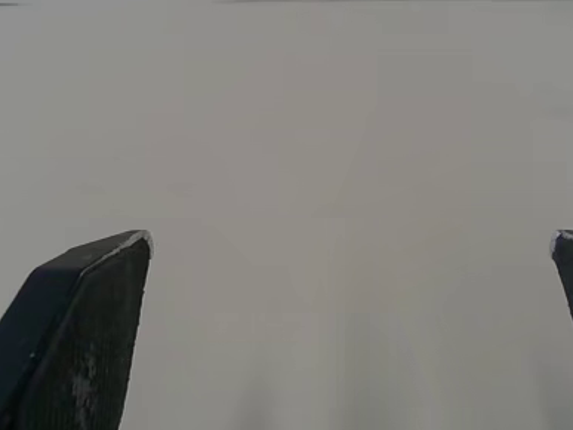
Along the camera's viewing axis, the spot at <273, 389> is 16cm out.
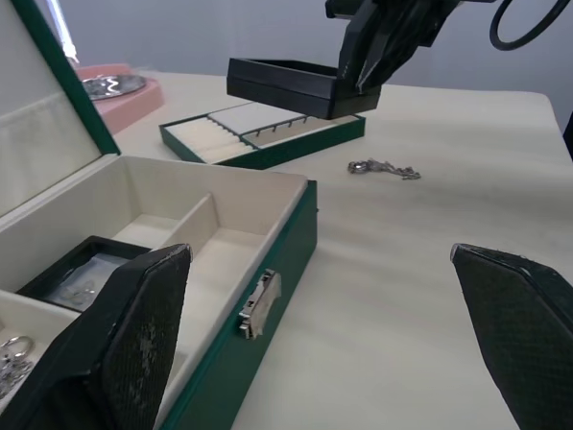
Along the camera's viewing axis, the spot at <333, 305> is 24cm out.
